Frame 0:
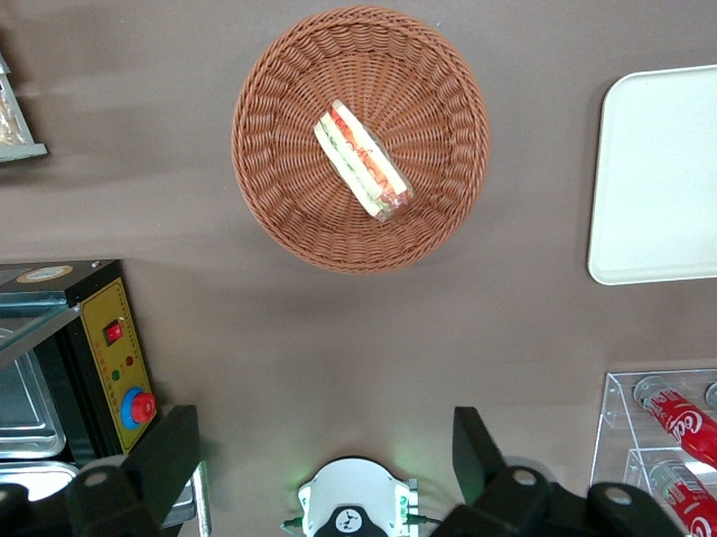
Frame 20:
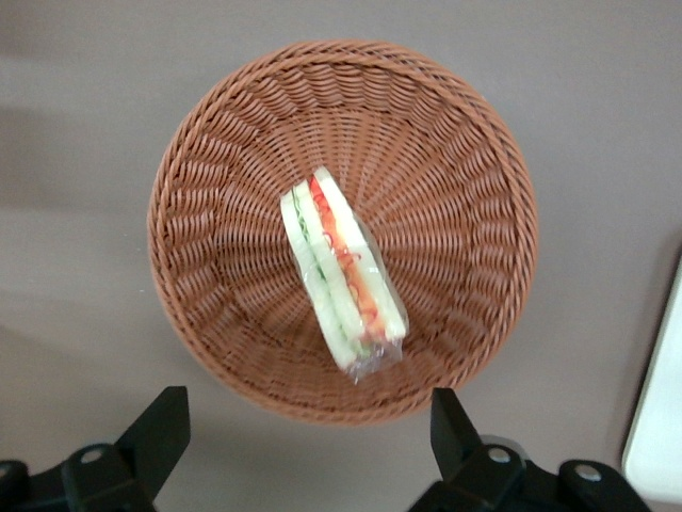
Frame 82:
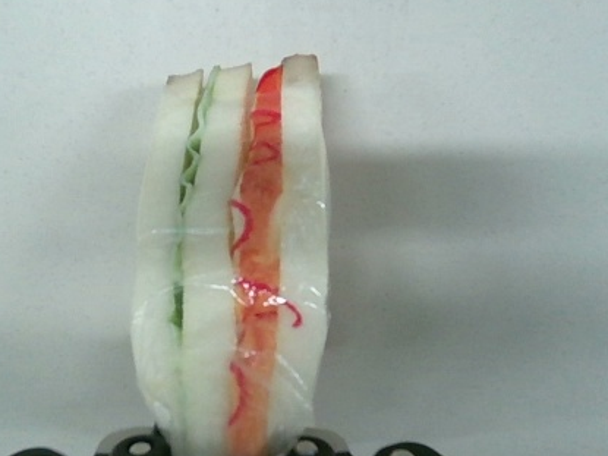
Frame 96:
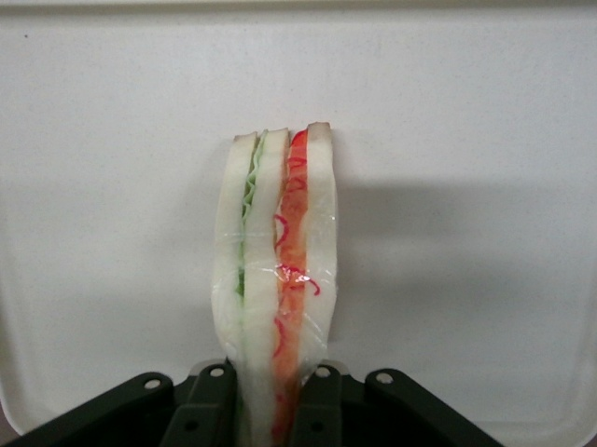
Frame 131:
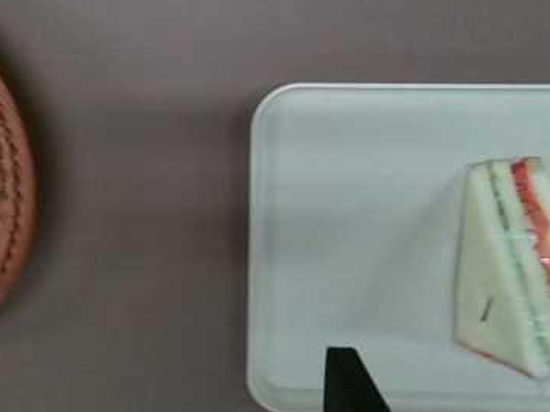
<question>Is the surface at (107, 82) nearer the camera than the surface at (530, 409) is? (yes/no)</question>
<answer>yes</answer>
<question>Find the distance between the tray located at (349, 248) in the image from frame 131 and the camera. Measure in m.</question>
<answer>0.465 meters</answer>
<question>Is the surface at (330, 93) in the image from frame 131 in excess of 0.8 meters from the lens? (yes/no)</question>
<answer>no</answer>
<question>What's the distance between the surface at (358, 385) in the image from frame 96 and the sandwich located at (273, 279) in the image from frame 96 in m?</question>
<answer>0.045 meters</answer>
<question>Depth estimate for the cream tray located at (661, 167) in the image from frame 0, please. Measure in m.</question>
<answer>0.542 meters</answer>
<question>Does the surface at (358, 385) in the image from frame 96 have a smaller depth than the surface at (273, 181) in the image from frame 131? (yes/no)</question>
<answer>yes</answer>
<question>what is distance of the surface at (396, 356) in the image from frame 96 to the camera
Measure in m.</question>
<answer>0.226 meters</answer>
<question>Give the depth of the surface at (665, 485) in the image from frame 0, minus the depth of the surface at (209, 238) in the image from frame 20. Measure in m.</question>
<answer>0.247 meters</answer>
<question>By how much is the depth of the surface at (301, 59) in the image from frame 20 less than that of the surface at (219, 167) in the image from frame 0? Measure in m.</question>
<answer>0.277 meters</answer>
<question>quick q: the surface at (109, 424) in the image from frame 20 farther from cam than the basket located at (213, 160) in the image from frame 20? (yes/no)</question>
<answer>yes</answer>
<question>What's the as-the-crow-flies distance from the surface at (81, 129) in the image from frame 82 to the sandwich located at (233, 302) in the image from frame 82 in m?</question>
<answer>0.119 meters</answer>
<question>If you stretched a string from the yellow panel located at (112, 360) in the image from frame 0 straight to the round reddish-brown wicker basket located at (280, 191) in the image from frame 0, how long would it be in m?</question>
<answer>0.316 meters</answer>
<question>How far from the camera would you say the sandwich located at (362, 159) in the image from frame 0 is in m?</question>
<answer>0.458 meters</answer>
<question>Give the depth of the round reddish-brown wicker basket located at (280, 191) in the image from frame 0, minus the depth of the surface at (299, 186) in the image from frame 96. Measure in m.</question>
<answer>0.398 meters</answer>
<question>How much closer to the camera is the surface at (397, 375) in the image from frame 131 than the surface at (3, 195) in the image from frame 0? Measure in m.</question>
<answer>0.078 meters</answer>
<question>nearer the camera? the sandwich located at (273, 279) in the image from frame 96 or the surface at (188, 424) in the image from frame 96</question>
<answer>the surface at (188, 424) in the image from frame 96</answer>
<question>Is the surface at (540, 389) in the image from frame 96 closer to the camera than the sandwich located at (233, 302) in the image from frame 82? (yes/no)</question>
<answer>no</answer>
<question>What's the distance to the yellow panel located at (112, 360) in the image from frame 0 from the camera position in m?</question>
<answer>0.573 meters</answer>
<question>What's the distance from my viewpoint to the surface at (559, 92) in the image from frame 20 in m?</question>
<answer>0.334 meters</answer>
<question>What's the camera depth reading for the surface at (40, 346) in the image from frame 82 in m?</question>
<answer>0.230 meters</answer>
